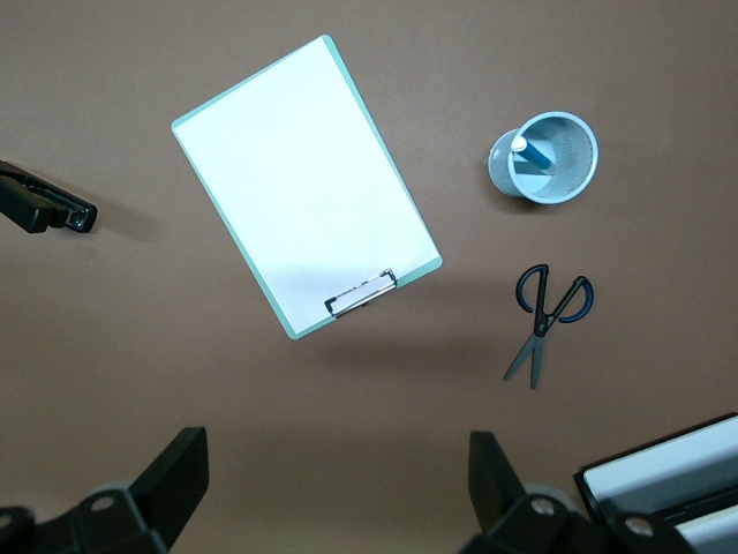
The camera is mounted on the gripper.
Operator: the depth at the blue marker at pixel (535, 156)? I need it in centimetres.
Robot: Looking through the camera, the blue marker at pixel (535, 156) is about 46.9 cm away.
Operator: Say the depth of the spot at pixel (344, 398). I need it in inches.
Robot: Looking through the camera, the spot at pixel (344, 398) is about 23.6 in away.
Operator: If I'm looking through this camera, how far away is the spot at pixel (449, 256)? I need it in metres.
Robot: The estimated depth of the spot at pixel (449, 256) from the camera is 0.562 m.
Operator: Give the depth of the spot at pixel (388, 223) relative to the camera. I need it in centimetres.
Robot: In camera coordinates, the spot at pixel (388, 223) has a depth of 55.5 cm.
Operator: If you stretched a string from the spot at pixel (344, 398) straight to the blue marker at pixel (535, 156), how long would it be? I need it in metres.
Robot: Between the spot at pixel (344, 398) and the blue marker at pixel (535, 156), the distance is 0.381 m.
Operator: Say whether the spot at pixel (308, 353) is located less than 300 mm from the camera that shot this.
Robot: nope
